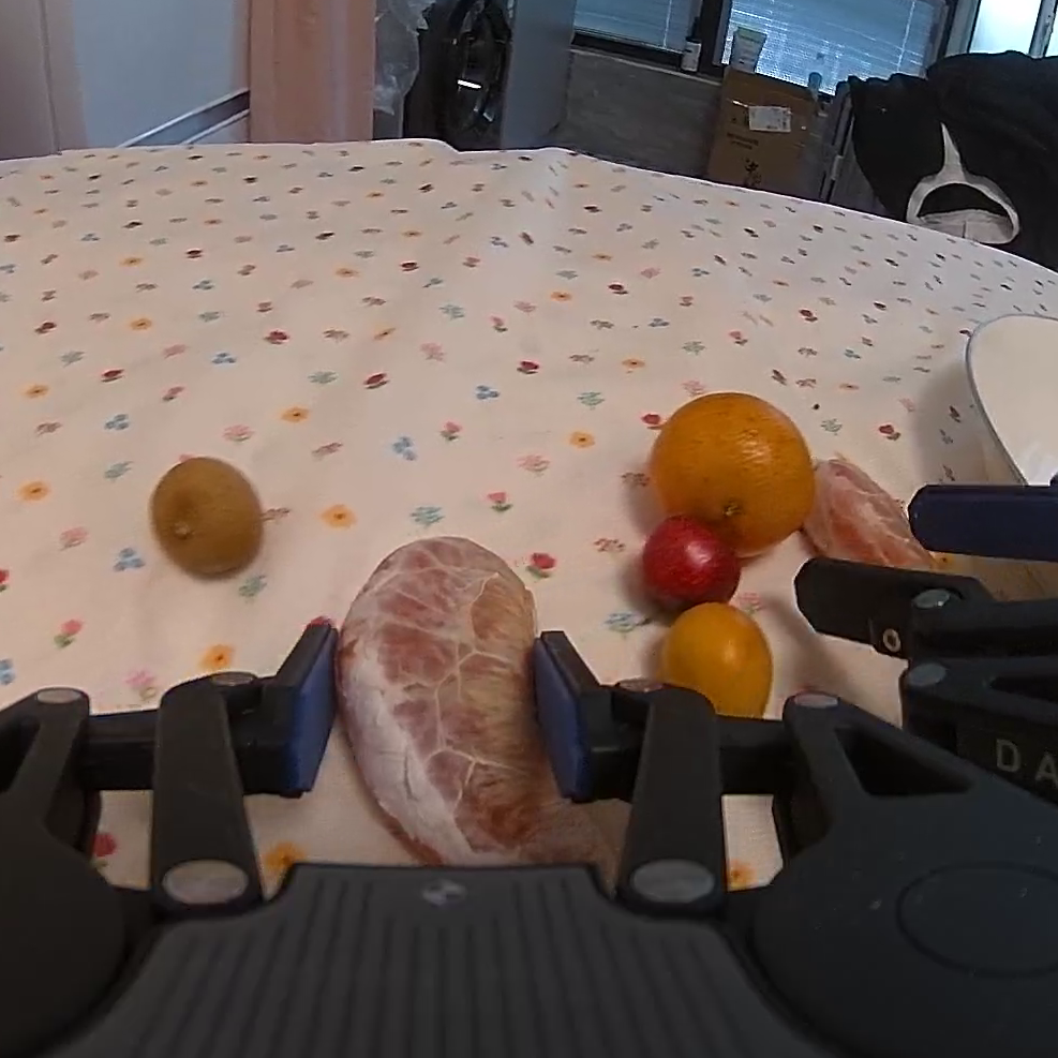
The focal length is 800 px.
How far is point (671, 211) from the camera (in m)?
0.369
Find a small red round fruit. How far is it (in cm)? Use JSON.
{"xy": [689, 564], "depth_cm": 17.5}
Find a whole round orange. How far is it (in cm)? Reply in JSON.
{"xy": [730, 462], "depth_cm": 18.2}
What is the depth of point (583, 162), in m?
0.430
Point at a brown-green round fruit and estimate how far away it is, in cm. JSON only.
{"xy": [207, 515], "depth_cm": 17.5}
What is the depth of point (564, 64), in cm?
242.7
